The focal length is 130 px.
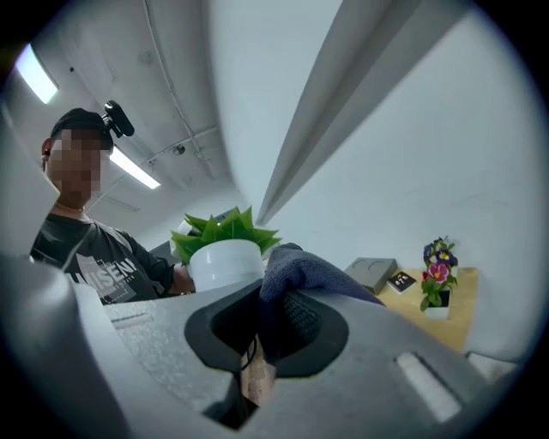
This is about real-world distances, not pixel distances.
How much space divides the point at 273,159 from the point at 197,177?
309.0 centimetres

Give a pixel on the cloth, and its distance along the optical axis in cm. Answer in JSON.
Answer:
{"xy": [301, 266], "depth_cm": 8.9}

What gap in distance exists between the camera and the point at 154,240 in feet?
8.768

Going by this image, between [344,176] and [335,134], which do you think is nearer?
[335,134]

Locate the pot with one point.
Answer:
[224, 262]

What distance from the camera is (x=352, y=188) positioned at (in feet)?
1.707

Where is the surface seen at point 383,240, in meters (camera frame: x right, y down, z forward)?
(0.493, 0.107, 0.464)

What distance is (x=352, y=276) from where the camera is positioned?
1.762ft

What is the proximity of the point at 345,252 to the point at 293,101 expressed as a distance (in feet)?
2.803

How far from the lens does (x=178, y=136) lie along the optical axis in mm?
1705

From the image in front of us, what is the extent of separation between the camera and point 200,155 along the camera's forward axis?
221.7 cm

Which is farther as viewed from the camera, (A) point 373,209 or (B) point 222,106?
(B) point 222,106

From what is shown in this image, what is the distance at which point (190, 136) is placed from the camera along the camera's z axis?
177.6cm

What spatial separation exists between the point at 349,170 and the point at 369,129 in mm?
187

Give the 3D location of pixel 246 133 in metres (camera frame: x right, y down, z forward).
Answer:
(-0.200, -0.648, 0.902)

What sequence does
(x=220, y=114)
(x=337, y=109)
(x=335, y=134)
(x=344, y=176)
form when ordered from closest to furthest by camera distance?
(x=337, y=109)
(x=335, y=134)
(x=344, y=176)
(x=220, y=114)

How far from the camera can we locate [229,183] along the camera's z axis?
3319 millimetres

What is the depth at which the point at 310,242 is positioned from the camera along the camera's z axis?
1.204m

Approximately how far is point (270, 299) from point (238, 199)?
3.351 m
